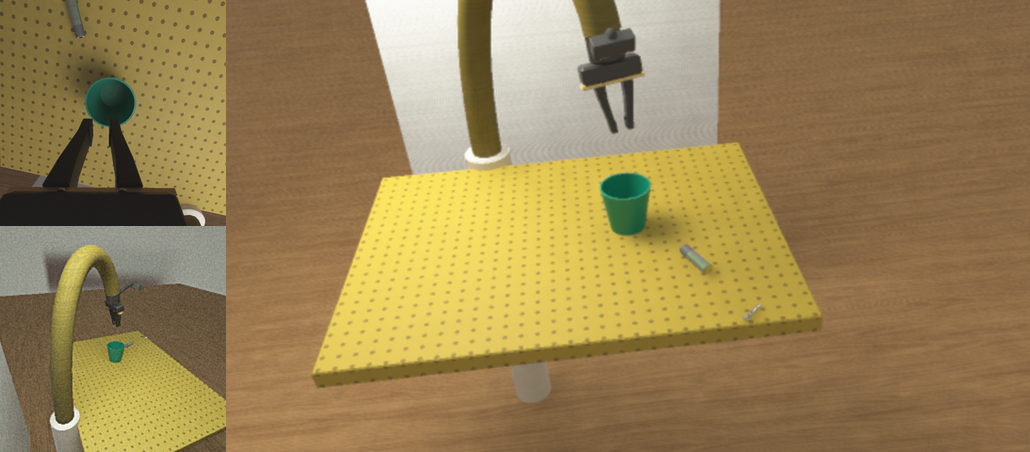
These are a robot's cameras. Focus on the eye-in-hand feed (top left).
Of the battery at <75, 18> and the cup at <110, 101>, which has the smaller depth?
the battery
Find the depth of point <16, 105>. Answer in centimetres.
about 36.7 centimetres
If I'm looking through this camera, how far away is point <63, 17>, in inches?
about 12.0 inches
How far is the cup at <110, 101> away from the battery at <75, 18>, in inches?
about 6.6 inches
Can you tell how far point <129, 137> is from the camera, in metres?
about 0.372 metres
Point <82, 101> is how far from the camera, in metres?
about 0.353 metres
